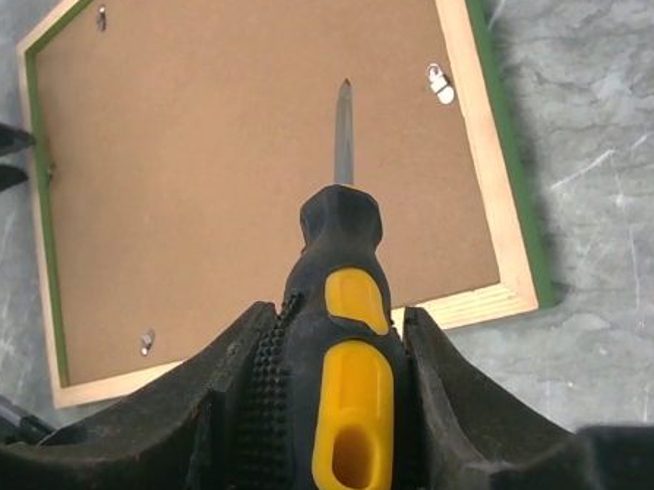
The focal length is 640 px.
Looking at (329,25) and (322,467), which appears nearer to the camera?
(322,467)

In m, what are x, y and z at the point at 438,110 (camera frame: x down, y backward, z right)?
(-0.068, -0.316, 0.056)

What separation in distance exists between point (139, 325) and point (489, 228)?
0.972ft

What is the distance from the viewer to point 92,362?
0.526 m

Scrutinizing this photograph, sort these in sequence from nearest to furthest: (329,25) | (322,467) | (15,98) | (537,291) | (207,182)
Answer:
(322,467), (537,291), (329,25), (207,182), (15,98)

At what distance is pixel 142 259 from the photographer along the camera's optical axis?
1.576 feet

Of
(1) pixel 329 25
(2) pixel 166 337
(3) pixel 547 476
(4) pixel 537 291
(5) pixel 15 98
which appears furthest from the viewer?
(5) pixel 15 98

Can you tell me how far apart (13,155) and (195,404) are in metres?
0.600

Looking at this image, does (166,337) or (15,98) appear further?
(15,98)

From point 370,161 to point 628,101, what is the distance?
132 millimetres

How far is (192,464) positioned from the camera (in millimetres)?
64

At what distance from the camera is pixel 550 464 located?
3.2 cm

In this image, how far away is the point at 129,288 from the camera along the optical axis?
490 millimetres

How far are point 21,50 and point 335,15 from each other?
0.375 m

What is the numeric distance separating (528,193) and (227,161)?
0.204 metres

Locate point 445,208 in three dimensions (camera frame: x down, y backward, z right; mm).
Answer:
(-18, -312, 59)

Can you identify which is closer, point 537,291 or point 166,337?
point 537,291

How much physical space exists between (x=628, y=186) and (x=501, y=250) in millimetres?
61

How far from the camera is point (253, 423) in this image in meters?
0.097

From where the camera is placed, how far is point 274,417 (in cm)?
9.6

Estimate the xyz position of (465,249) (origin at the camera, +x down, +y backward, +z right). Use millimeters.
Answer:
(2, -306, 68)

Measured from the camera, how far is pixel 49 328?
0.559m

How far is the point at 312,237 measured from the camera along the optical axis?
148mm
